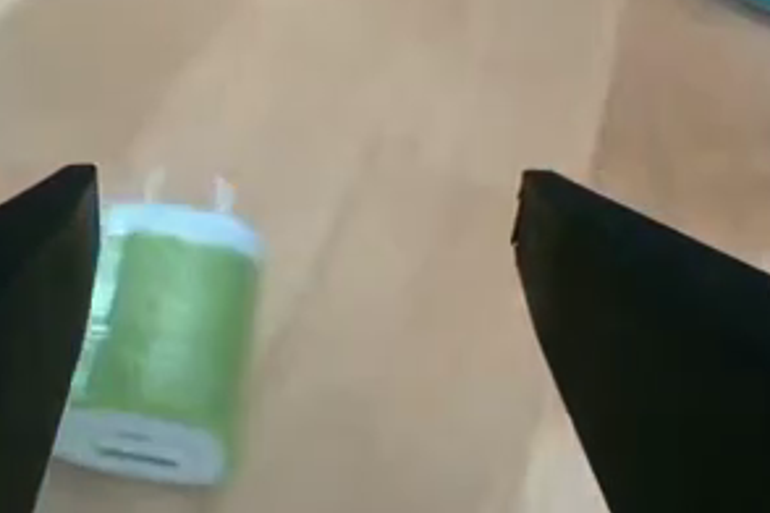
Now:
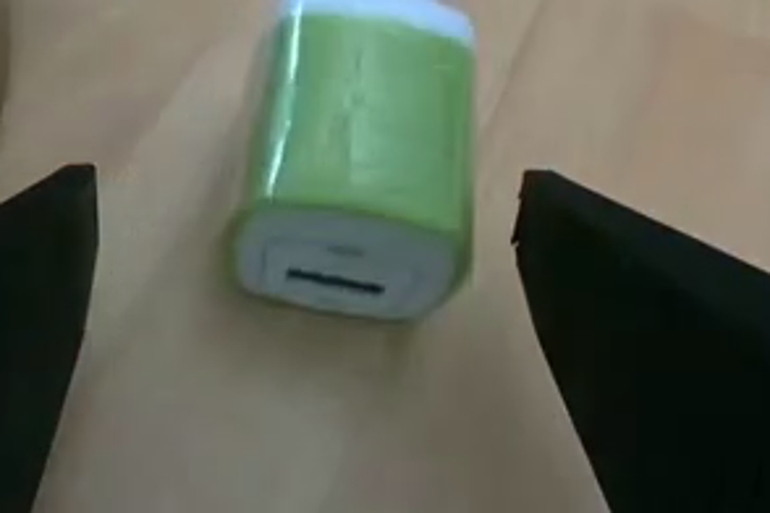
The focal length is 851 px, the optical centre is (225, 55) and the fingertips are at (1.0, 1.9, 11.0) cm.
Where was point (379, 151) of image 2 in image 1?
[166, 355]
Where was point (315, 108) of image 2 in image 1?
[117, 319]
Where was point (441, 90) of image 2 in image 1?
[221, 298]
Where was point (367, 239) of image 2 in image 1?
[152, 430]
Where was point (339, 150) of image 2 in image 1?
[132, 356]
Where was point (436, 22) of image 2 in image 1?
[224, 237]
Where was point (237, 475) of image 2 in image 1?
out of view
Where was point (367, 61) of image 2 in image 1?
[161, 276]
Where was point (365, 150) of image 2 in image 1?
[154, 355]
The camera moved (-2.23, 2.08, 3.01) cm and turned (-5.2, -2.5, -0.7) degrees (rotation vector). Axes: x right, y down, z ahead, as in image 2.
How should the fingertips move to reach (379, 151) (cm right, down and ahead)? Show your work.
Match in image 1: (166, 355)
Lens distortion: small
Corrected for the turn = (166, 355) rotated by (5.2, 2.5, 0.7) degrees = (201, 270)
Parallax in x = 201 - 379 = -178 px
Pixels from centre = 201 - 225 = -24 px
Depth = (focal length * move right - pixels from centre * move ahead) / parallax = (851 * (-2.23) - (-24) * 3.01) / (-178) = (-1897.73 - (-72.24)) / (-178) = -1825.49 / (-178) = 10.3 cm
Right of the camera = (x - centre x) * depth / focal length = (379 - 225) * 10.3 / 851 = 1.9 cm
Down from the camera = (y - centre y) * depth / focal length = (151 - 55) * 10.3 / 851 = 1.2 cm
Offset = (right, down, depth) - fingertips = (1.9, 1.2, 10.3) - (1.0, 1.9, 11.0) = (0.9, -0.7, -0.7) cm
Between the fingers? yes
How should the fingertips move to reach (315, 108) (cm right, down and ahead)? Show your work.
Match in image 1: (117, 319)
Lens distortion: small
Corrected for the turn = (117, 319) rotated by (5.2, 2.5, 0.7) degrees = (154, 234)
Parallax in x = 154 - 315 = -161 px
Pixels from centre = 154 - 225 = -71 px
Depth = (focal length * move right - pixels from centre * move ahead) / parallax = (851 * (-2.23) - (-71) * 3.01) / (-161) = (-1897.73 - (-213.71)) / (-161) = -1684.02 / (-161) = 10.5 cm
Right of the camera = (x - centre x) * depth / focal length = (315 - 225) * 10.5 / 851 = 1.1 cm
Down from the camera = (y - centre y) * depth / focal length = (108 - 55) * 10.5 / 851 = 0.7 cm
Offset = (right, down, depth) - fingertips = (1.1, 0.7, 10.5) - (1.0, 1.9, 11.0) = (0.1, -1.2, -0.5) cm
Between the fingers? maybe
